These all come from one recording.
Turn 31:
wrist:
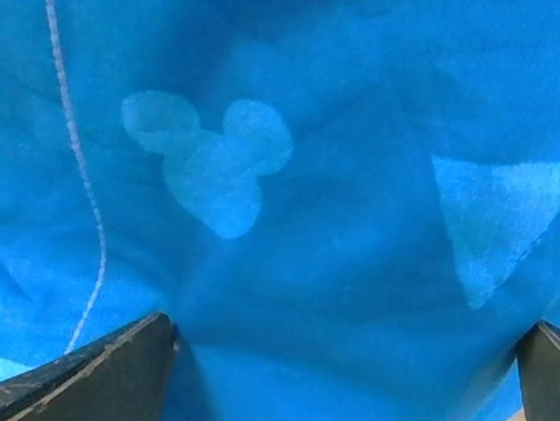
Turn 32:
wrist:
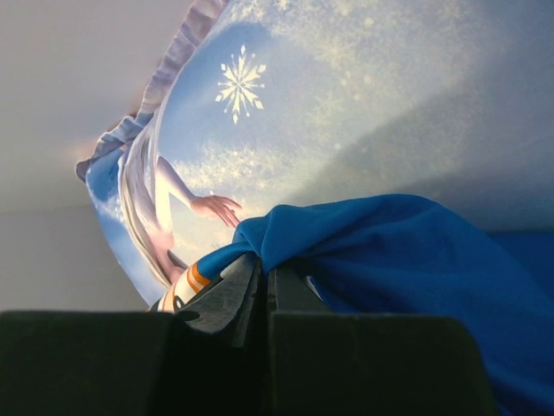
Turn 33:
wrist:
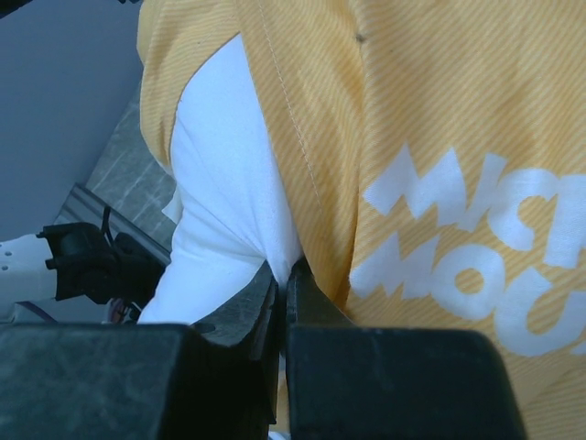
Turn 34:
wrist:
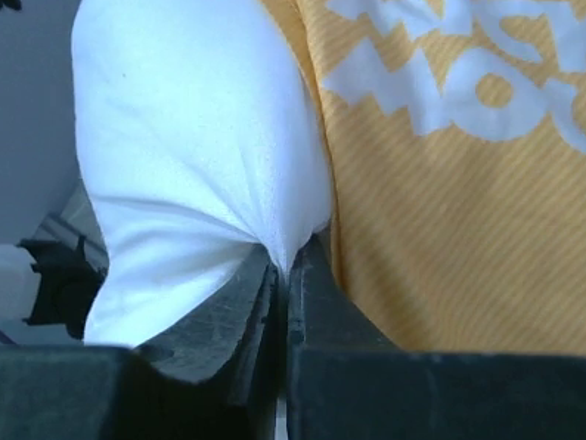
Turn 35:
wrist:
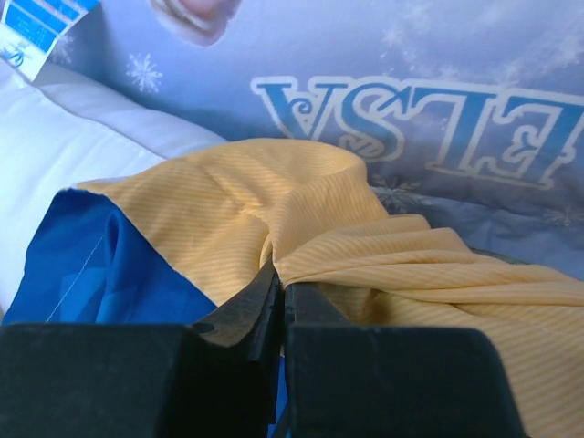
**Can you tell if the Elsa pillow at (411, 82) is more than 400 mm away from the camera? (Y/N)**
N

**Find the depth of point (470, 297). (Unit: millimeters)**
~117 mm

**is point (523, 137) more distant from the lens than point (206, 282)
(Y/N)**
Y

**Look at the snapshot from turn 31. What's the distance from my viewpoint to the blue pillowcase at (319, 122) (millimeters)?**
~119 mm

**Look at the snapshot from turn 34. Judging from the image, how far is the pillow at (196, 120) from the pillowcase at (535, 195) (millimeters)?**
~95 mm

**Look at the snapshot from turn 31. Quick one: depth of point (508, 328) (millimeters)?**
~131 mm

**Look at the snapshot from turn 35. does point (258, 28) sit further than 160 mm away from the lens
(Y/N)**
Y

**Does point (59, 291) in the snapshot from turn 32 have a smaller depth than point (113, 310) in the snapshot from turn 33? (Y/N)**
N

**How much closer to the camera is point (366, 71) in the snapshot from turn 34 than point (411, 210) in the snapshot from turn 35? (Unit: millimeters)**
196 mm

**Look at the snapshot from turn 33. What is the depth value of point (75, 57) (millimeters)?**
~605 mm

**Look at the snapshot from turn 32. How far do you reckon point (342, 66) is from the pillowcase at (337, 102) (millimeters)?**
~15 mm

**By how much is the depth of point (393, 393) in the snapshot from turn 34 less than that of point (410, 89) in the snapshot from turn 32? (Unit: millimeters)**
104 mm

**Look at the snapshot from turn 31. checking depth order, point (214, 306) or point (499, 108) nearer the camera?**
point (499, 108)

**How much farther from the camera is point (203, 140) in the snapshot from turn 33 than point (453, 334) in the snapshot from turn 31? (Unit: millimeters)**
21 mm

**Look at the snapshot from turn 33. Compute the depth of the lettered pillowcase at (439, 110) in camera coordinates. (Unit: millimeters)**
~120 mm

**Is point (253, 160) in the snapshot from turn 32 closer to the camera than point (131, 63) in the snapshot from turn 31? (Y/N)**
N

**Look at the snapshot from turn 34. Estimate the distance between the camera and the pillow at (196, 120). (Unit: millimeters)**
~155 mm

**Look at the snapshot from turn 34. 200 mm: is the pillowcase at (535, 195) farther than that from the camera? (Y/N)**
N

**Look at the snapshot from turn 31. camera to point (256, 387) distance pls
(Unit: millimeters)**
~144 mm

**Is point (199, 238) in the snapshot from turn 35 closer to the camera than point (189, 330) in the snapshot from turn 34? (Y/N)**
N

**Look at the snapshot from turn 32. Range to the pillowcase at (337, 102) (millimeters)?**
~149 mm

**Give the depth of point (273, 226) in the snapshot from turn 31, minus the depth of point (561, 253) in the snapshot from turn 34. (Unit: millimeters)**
-27 mm

